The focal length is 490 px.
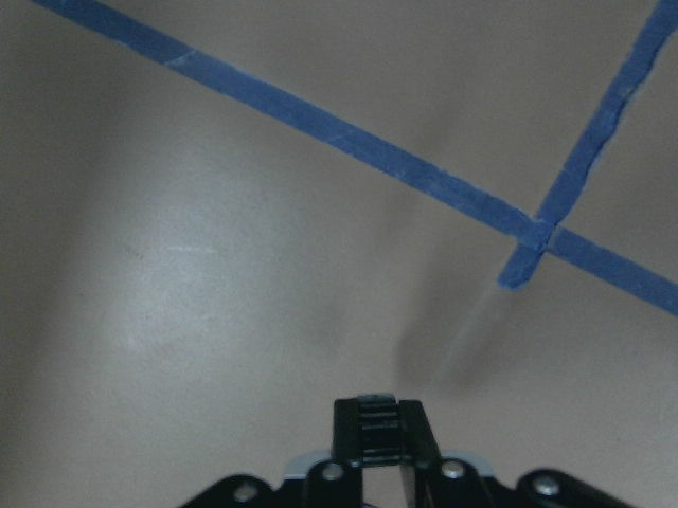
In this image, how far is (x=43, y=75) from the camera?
0.590 ft

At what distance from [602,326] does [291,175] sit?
12.3 centimetres

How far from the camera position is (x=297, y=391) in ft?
0.626

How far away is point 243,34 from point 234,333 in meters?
0.109

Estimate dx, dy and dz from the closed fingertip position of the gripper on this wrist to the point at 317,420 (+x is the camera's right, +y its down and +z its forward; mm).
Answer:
(-21, 7, 32)

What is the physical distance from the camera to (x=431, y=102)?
0.548ft

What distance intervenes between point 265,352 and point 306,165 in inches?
2.87

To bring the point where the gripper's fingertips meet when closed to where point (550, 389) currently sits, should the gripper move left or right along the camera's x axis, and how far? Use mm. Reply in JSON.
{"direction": "right", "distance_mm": 65}

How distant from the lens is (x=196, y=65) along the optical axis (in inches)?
6.82

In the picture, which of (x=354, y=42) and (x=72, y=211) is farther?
(x=72, y=211)

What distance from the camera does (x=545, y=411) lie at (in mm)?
182

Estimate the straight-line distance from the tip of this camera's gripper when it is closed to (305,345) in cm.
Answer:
4.3

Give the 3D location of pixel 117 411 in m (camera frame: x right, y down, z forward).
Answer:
(-0.092, 0.064, 0.201)

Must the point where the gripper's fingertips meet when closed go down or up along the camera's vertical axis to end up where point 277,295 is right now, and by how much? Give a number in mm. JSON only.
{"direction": "up", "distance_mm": 42}

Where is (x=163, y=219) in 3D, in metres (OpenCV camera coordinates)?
(-0.066, -0.013, 0.185)

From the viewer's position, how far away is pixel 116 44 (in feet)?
0.574

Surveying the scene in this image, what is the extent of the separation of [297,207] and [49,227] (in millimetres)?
98

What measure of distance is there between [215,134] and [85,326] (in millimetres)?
93

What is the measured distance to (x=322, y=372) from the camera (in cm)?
18.8

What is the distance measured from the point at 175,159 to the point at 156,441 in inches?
4.51

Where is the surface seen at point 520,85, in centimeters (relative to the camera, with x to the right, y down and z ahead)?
(5.9, -5.6, 16.3)

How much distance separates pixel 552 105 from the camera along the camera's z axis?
163mm

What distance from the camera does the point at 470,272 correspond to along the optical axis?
6.91 inches
